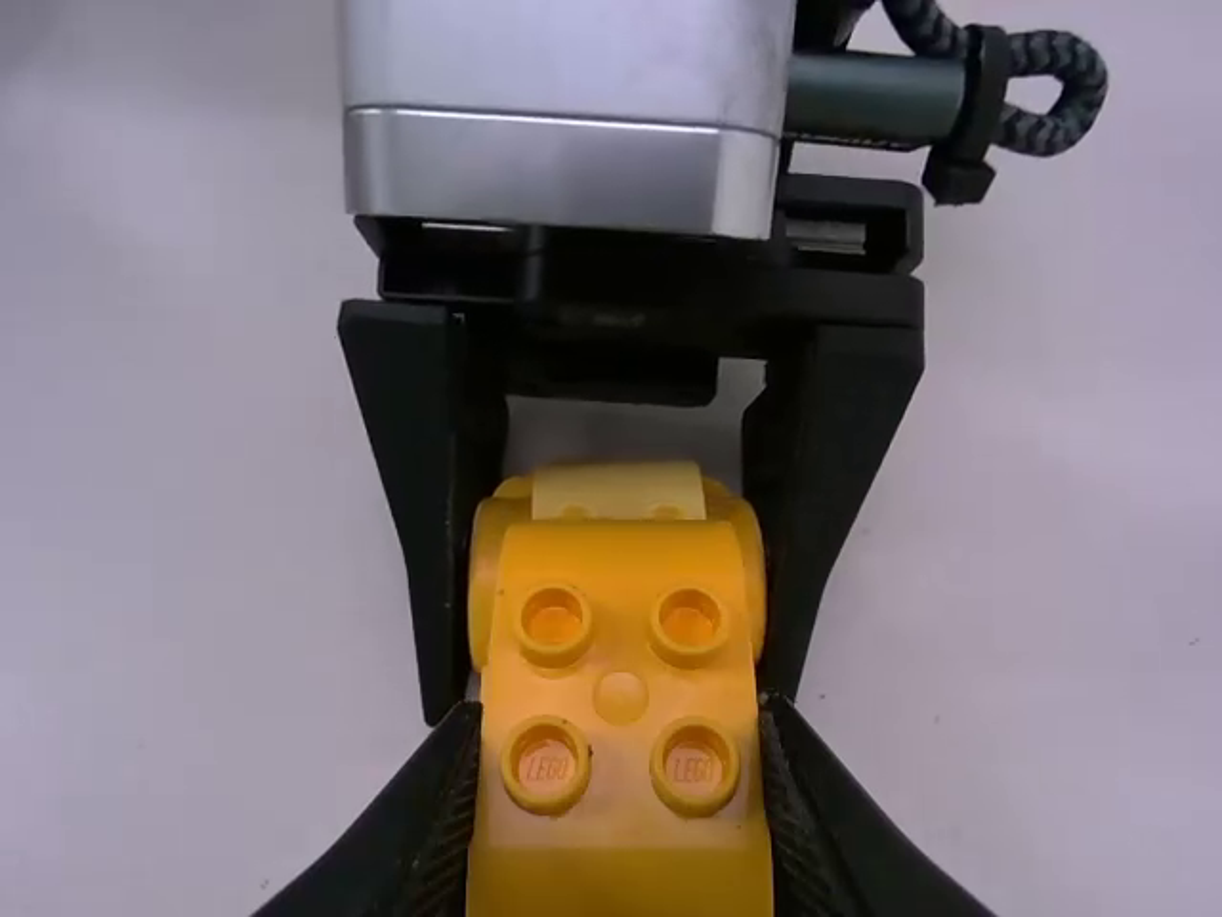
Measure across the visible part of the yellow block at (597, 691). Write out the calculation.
Actual size: about 3.2 cm
Edge pixels: (482, 691), (755, 691)
Size in pixels = 755 - 482 = 273 px
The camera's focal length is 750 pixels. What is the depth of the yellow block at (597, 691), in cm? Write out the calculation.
Depth = focal length * actual size / size in pixels = 750 * 3.2 / 273 = 8.8 cm
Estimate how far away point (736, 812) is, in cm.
8.1
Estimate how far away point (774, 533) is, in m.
0.133
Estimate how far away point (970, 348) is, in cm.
21.8
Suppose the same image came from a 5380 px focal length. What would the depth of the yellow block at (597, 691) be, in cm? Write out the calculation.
Depth = focal length * actual size / size in pixels = 5380 * 3.2 / 273 = 63.1 cm
